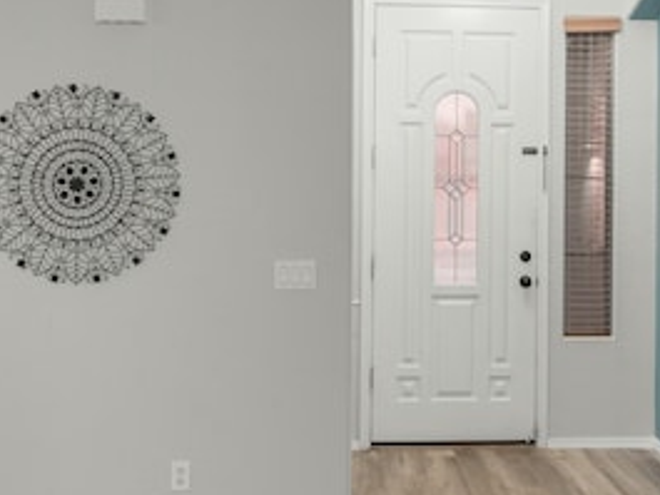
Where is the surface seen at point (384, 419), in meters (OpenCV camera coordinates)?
(0.30, 0.92, 5.59)

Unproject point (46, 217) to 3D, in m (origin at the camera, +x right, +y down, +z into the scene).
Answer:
(-1.03, -0.12, 3.89)

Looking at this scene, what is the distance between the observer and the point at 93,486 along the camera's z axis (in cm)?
394

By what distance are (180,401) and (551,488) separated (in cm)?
188

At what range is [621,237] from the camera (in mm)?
5506

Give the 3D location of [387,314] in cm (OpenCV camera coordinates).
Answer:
(31, 36, 555)

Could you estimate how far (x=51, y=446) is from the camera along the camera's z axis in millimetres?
3932

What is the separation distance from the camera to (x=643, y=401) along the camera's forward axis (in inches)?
217

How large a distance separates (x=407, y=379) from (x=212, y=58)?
7.85ft

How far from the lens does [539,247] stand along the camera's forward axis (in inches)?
217

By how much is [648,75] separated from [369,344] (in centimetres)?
211

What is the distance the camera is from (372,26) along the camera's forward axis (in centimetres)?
542

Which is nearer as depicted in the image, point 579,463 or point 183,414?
point 183,414

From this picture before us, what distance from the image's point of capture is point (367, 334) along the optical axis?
5.50 m

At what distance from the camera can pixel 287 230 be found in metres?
3.89

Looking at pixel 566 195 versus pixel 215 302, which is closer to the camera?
pixel 215 302

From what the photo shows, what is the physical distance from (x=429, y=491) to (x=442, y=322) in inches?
42.0

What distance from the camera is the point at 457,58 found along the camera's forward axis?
5.46m

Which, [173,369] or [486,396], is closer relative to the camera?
[173,369]

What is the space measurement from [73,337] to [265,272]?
0.74 m

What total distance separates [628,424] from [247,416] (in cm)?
253
